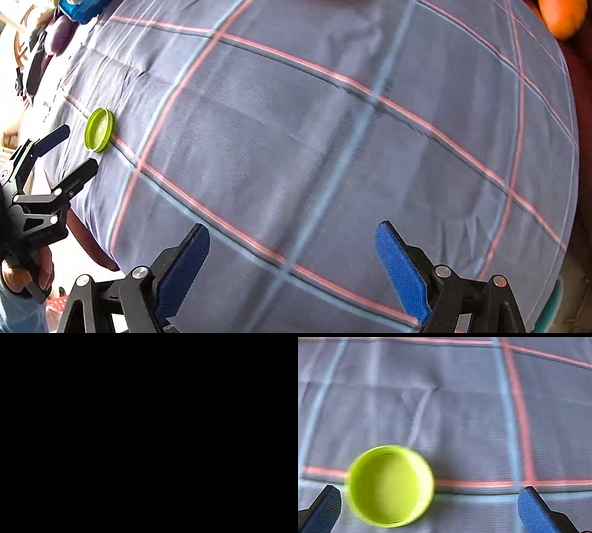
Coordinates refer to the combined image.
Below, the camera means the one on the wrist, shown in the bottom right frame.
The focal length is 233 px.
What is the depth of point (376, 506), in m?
0.145
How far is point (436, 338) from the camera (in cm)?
23.3
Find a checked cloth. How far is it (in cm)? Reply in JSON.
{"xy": [434, 370], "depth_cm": 20.9}
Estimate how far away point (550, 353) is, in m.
0.235
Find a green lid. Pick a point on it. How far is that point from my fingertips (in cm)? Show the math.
Where the fingertips would meet: at (427, 487), depth ≈ 13.1 cm
Green lid: at (391, 486), depth ≈ 15.3 cm
Ahead = object depth - fingertip depth = 15.3 - 13.1 = 2.2 cm
Right of the fingertips ≈ -2.4 cm
Down from the fingertips ≈ 0.5 cm
Distance = sqrt(ahead^2 + right^2 + down^2) = sqrt(2.2^2 + (-2.4)^2 + 0.5^2) = 3.3 cm
